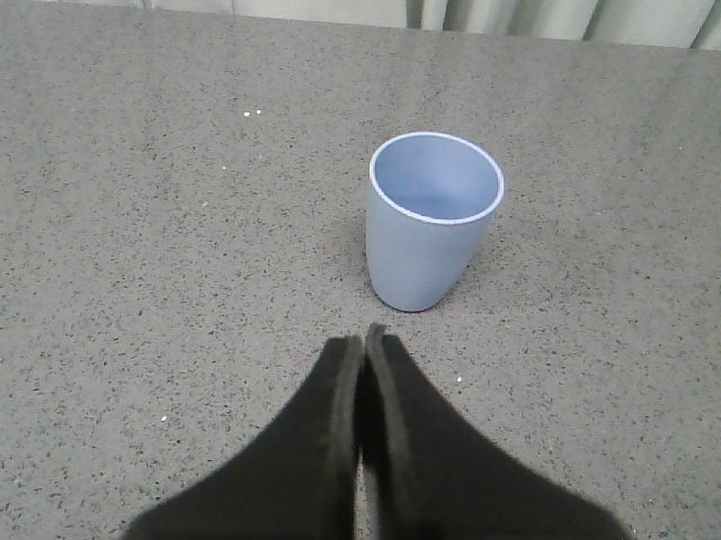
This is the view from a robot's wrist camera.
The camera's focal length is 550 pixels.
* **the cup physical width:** 2.8 inches.
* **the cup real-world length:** 4.6 inches.
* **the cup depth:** 14.5 inches.
